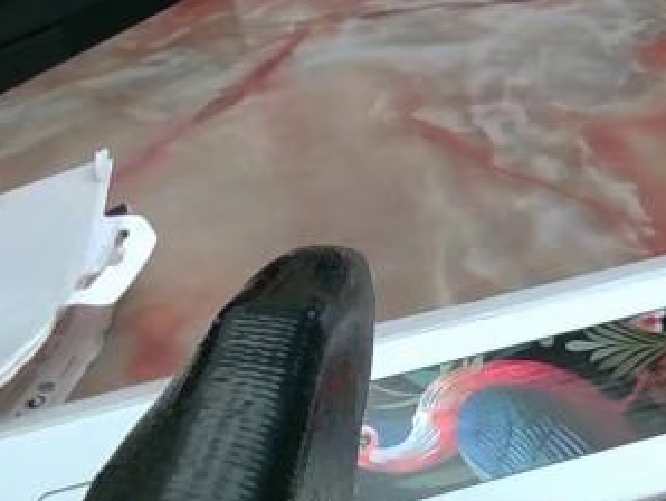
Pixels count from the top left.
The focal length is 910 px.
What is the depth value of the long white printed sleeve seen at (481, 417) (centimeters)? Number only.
19.2
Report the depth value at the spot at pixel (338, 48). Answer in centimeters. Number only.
53.4
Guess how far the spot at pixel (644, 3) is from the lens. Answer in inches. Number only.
20.4
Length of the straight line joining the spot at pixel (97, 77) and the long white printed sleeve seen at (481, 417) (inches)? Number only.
16.8
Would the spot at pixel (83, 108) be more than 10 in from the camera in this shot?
Yes
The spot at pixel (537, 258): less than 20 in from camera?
Yes
